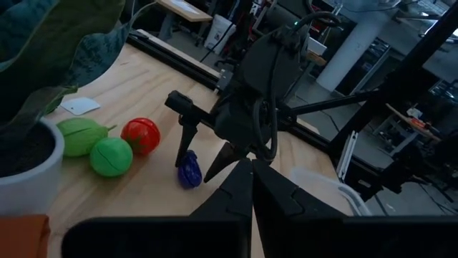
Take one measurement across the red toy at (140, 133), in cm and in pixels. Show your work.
Real size ≈ 5.2 cm
Edge pixels: (130, 121), (153, 149)
Apparent size = √((153 − 130)² + (149 − 121)²) = 36 px
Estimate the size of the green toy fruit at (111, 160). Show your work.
Real size ≈ 4.8 cm
Edge pixels: (111, 137), (111, 176)
Apparent size = 176 − 137 = 39 px
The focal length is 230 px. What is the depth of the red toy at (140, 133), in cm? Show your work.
Depth = focal length × real size / apparent size = 230 × 5.2 / 36 = 33.2 cm
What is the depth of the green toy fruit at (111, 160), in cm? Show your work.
Depth = focal length × real size / apparent size = 230 × 4.8 / 39 = 28.3 cm
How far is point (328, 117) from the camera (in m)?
4.343
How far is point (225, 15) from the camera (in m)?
4.137
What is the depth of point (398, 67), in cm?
62.1
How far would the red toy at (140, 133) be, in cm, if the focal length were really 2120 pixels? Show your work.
Depth = focal length × real size / apparent size = 2120 × 5.2 / 36 = 306.2 cm
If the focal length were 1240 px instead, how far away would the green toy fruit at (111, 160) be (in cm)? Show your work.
Depth = focal length × real size / apparent size = 1240 × 4.8 / 39 = 152.6 cm
